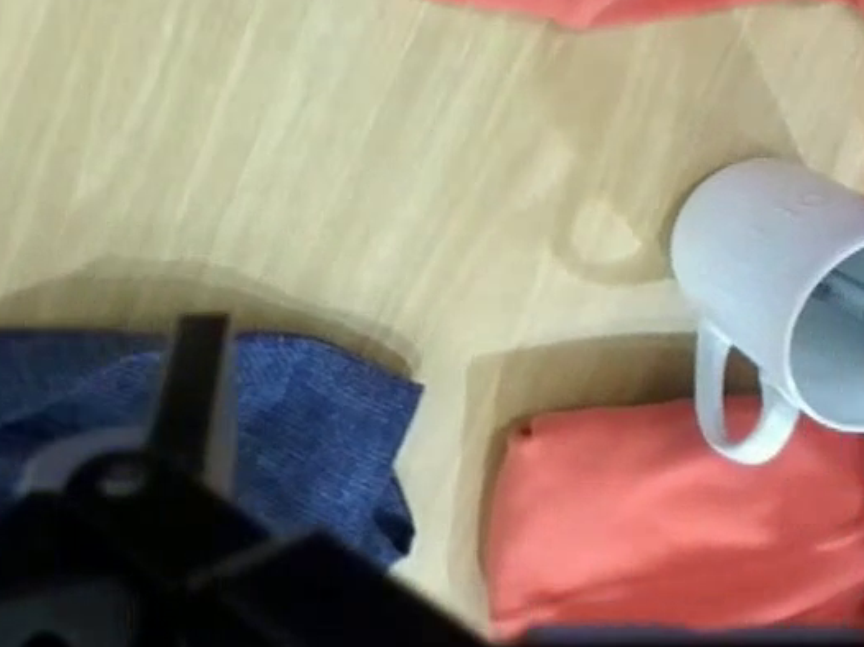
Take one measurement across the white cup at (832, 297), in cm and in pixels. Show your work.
Actual span ≈ 11.3 cm
Edges: (811, 171), (855, 432)
Span in pixels = √((855 - 811)² + (432 - 171)²) = 265 px
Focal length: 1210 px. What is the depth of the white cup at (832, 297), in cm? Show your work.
Depth = focal length · actual span / span in pixels = 1210 · 11.3 / 265 = 51.6 cm
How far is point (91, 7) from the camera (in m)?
0.513
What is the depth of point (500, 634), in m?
0.612
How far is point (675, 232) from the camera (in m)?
0.577
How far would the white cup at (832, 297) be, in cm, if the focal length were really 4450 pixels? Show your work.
Depth = focal length · actual span / span in pixels = 4450 · 11.3 / 265 = 189.8 cm
